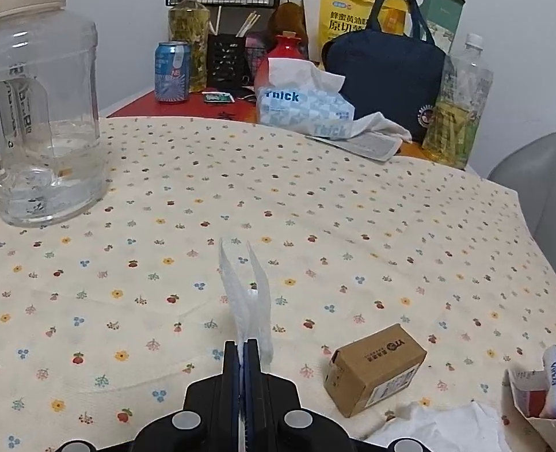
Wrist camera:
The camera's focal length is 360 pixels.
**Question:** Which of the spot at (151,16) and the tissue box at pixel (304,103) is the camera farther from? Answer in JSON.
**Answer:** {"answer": "spot at (151,16)"}

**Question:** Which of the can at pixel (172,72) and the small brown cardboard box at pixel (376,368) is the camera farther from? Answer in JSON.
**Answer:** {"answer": "can"}

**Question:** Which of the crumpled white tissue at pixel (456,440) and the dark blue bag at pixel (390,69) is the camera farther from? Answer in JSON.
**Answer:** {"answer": "dark blue bag"}

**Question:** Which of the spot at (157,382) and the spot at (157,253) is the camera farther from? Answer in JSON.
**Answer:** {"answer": "spot at (157,253)"}

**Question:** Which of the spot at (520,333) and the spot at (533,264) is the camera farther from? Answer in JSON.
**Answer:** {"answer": "spot at (533,264)"}

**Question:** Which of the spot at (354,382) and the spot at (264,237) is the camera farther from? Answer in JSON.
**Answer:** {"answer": "spot at (264,237)"}

